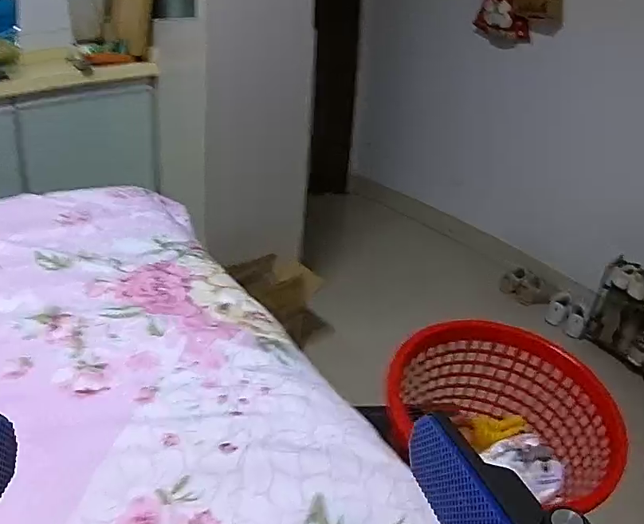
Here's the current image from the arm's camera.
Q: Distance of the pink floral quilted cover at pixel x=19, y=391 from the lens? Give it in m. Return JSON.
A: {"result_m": 0.26}
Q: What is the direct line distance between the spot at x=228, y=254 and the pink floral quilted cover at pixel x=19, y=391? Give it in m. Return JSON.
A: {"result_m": 1.03}
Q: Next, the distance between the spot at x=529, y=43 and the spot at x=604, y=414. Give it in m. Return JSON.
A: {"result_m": 1.84}
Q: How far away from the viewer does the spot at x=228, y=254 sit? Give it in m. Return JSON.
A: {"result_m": 1.28}
